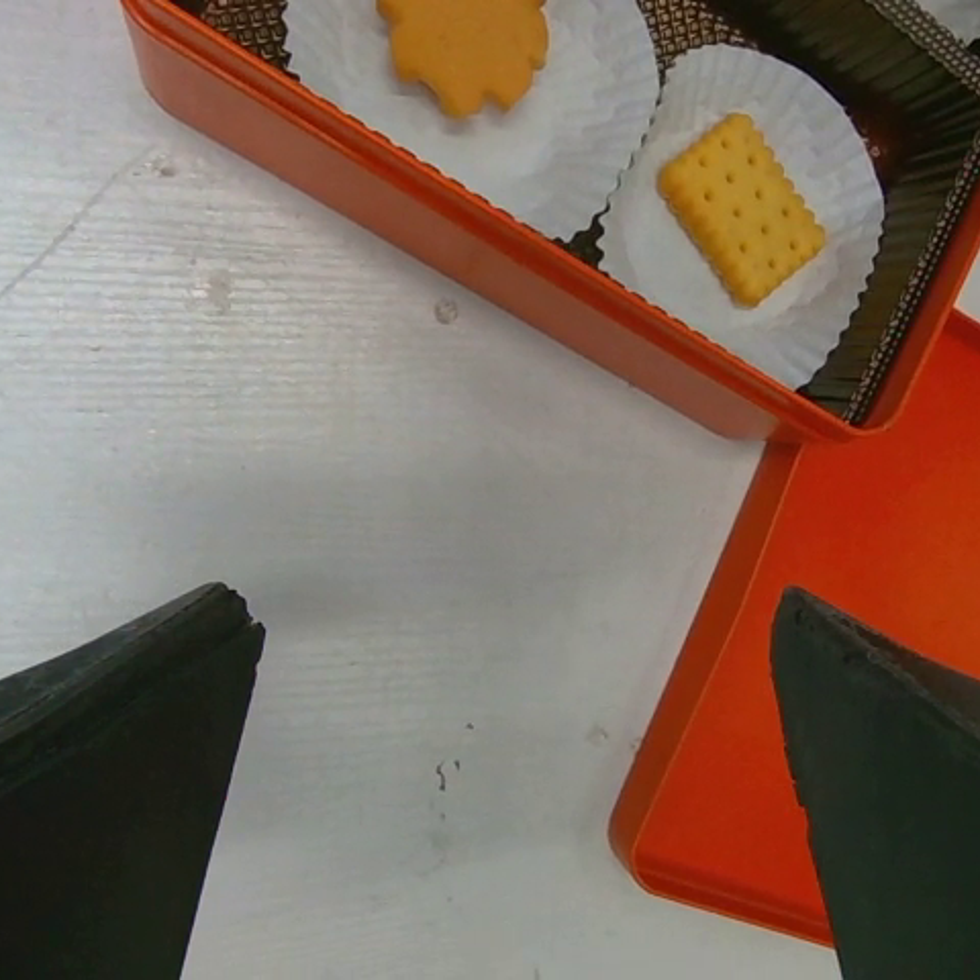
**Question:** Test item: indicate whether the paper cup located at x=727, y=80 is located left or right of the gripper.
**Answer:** Right

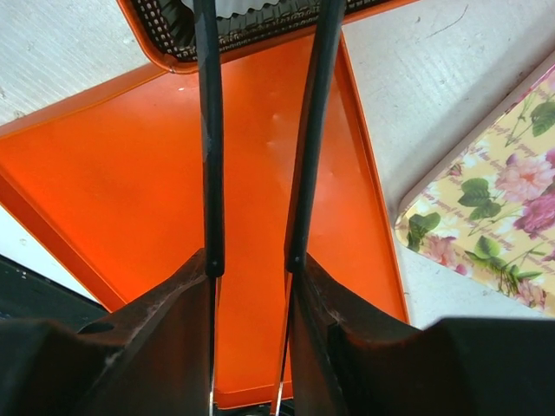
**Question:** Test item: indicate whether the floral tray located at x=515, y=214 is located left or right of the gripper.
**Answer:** Right

